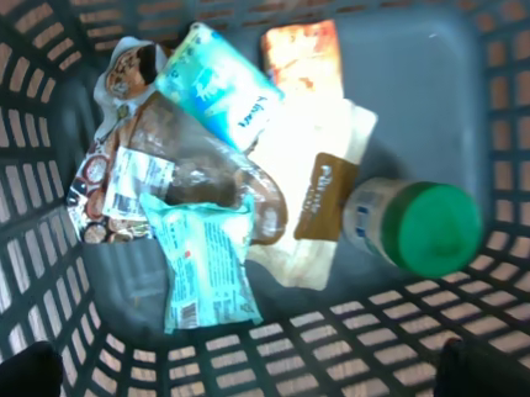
**Question:** How far would I have to move to get from the orange packet @ (302,56) to the green cap @ (423,225) in a straight line? Give it in inches.
**Answer:** Around 5.8 in

**Question:** how long is the thing, the light blue pouch @ (226,91)
Give it in inches.
**Answer:** Around 2.9 in

**Question:** I want to know how far the light blue pouch @ (226,91) is from the teal packet @ (206,258). Give it in inches.
**Answer:** Around 4.4 in

**Question:** How wide does the hand have to open to take the light blue pouch @ (226,91)? Give it in inches.
**Answer:** Around 1.9 in

